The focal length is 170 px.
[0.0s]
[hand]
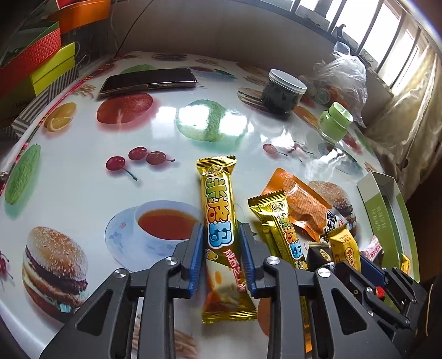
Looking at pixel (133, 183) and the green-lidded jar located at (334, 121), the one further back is the green-lidded jar located at (334, 121).
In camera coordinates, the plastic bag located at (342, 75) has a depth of 27.9 cm.
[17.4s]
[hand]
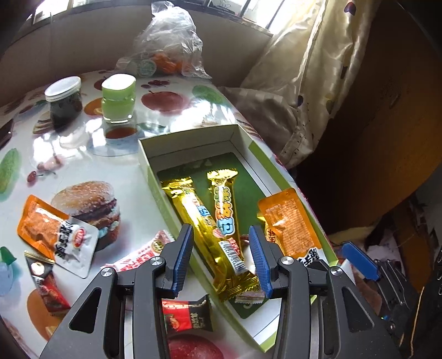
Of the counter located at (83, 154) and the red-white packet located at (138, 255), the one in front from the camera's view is the red-white packet.
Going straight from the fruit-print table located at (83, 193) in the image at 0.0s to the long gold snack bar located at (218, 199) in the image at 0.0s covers 12.4 cm.
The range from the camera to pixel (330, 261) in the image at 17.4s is 17.2 cm.
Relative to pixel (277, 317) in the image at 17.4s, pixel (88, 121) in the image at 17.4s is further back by 5.8 cm.
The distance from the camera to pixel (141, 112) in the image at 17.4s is 24.2 cm.
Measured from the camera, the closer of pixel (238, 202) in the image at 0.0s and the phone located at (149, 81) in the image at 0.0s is pixel (238, 202) in the image at 0.0s.
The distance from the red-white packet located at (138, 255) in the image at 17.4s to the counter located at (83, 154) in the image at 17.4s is 15.4 cm.
